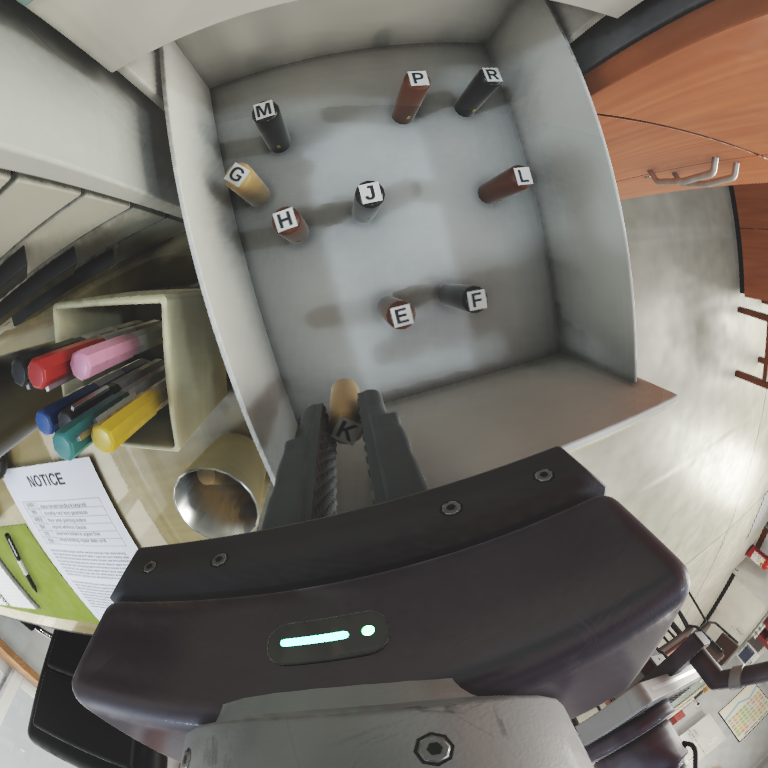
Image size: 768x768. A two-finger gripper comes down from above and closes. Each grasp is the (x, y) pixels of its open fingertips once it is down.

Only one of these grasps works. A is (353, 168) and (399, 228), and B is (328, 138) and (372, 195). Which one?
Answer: A

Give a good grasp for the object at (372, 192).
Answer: [[337, 195], [394, 213]]

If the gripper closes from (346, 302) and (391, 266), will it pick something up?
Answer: No

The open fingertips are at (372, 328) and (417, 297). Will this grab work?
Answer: Yes

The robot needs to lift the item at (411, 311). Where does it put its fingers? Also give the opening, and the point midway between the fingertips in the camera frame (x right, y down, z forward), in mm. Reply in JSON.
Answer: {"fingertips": [[378, 334], [409, 286]], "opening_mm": 39, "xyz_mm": [7, -50, 236]}

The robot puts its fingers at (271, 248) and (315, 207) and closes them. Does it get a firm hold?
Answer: Yes

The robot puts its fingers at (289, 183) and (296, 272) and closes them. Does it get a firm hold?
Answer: Yes

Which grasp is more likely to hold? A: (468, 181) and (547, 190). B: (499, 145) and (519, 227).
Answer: B

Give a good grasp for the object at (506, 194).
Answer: [[488, 162], [515, 209]]

